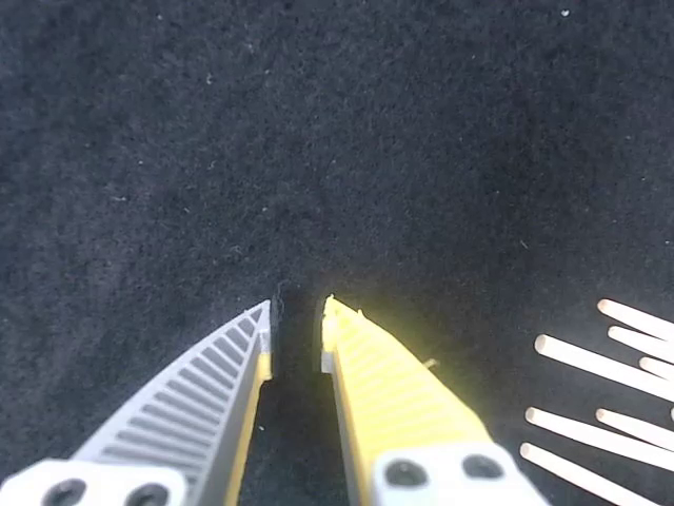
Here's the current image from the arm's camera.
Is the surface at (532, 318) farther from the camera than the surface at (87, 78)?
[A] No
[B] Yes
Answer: [B] Yes
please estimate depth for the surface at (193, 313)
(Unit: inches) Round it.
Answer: 5 inches
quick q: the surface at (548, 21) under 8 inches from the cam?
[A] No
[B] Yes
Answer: [B] Yes
